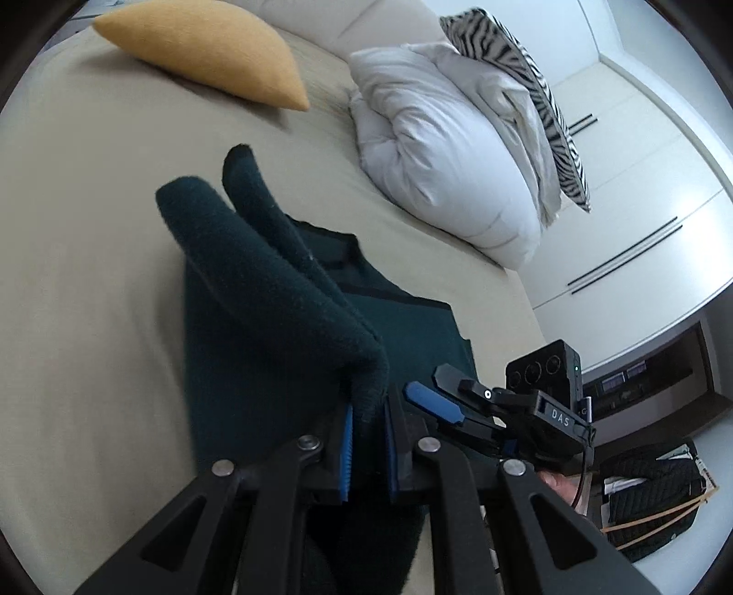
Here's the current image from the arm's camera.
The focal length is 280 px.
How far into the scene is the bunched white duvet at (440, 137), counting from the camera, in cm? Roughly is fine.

37 cm.

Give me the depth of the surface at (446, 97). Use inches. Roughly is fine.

15 in.

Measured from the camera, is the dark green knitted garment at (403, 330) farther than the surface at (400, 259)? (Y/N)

N.

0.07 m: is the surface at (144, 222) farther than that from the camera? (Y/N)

Y.

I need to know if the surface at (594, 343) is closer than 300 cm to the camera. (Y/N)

Y.

